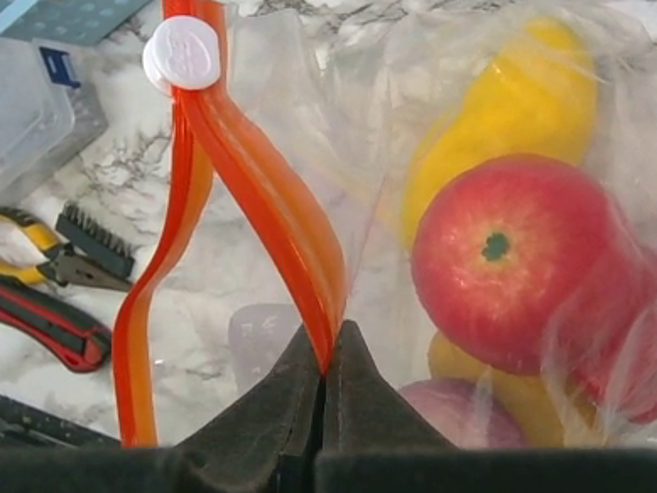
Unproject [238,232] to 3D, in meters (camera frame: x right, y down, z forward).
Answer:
(-0.056, -0.009, 0.423)

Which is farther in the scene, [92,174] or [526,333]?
[92,174]

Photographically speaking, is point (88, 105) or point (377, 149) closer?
point (377, 149)

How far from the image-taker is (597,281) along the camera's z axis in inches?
7.97

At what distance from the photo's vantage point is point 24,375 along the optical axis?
540 mm

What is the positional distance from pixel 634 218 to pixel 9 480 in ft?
1.013

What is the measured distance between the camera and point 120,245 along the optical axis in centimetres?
47.5

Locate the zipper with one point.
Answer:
[257,203]

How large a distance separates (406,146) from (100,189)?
0.242m

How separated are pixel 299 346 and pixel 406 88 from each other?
0.850 ft

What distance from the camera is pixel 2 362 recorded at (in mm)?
554

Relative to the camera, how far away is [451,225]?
8.48 inches

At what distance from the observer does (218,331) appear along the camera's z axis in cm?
43.6

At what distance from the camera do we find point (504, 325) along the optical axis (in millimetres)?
205

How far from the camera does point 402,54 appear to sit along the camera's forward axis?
35.9cm

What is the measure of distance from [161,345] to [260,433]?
394 millimetres

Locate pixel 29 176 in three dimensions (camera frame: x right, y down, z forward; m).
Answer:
(-0.218, -0.051, 0.492)

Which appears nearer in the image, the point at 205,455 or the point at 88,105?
the point at 205,455
